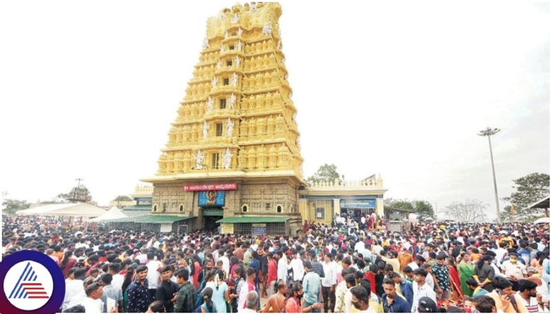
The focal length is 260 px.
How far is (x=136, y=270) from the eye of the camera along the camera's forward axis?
5.12m

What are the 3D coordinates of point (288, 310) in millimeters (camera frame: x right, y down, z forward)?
(232, 2659, 4496)

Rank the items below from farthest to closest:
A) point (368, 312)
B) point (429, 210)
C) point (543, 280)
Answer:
point (429, 210) → point (543, 280) → point (368, 312)

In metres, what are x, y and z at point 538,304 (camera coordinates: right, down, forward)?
(5.17, 2.91, 5.10)

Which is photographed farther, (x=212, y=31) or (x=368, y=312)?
(x=212, y=31)

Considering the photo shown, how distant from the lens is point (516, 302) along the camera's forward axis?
4.50m

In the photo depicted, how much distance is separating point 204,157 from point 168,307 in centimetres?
1804

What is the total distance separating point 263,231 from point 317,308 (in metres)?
13.3

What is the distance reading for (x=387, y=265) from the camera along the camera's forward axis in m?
6.46

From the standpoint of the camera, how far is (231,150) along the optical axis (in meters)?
22.0

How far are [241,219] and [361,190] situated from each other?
11938 millimetres

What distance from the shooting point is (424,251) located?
9.66m

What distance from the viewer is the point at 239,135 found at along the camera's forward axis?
76.1 feet

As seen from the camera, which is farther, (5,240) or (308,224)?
(308,224)

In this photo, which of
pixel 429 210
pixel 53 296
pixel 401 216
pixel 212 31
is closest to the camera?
pixel 53 296

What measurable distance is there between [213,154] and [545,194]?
33.3m

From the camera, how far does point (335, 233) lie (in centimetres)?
1703

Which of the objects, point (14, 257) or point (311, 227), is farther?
point (311, 227)

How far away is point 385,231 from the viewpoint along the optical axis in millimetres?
17953

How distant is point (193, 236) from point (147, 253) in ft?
27.4

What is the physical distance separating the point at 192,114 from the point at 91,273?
21.0m

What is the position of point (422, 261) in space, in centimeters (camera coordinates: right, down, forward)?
(368, 262, 650)

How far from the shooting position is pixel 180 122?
25.1 metres
